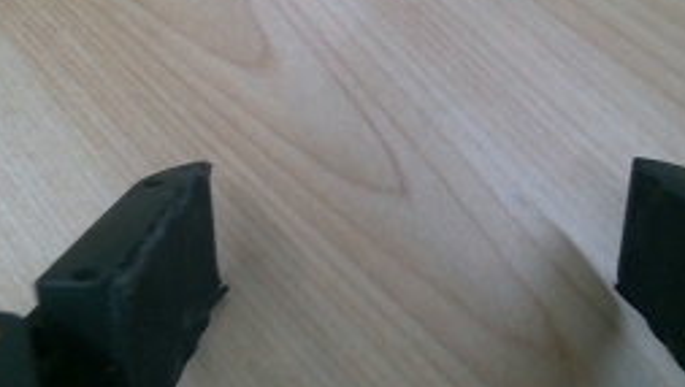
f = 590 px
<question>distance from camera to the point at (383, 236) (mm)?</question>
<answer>116 mm.</answer>
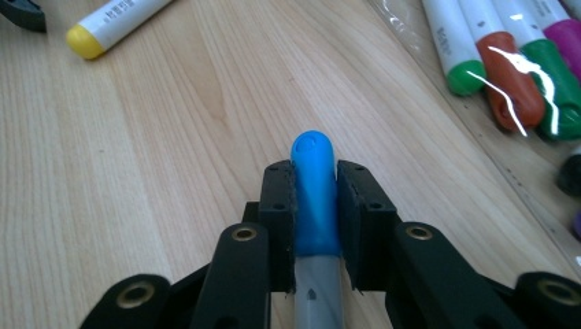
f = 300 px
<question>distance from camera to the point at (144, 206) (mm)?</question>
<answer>113 mm.</answer>
